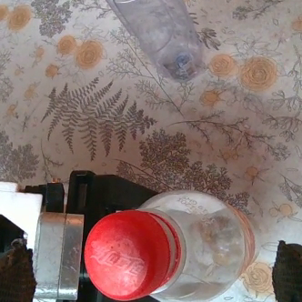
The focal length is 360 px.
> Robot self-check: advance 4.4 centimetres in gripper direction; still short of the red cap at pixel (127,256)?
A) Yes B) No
B)
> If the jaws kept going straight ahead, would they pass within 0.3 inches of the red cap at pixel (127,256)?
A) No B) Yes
A)
